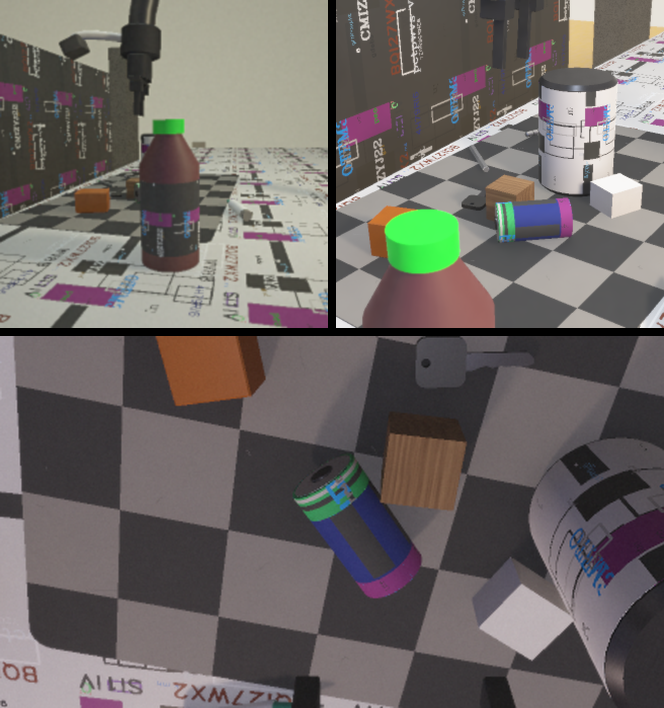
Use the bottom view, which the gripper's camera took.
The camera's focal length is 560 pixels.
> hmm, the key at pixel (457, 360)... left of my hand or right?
right
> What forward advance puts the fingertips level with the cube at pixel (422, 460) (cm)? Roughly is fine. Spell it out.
eleven centimetres
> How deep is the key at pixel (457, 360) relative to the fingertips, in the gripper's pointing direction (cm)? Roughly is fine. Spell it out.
fourteen centimetres
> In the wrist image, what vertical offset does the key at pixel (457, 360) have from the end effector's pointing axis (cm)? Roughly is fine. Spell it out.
up four centimetres
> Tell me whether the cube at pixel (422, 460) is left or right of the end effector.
right
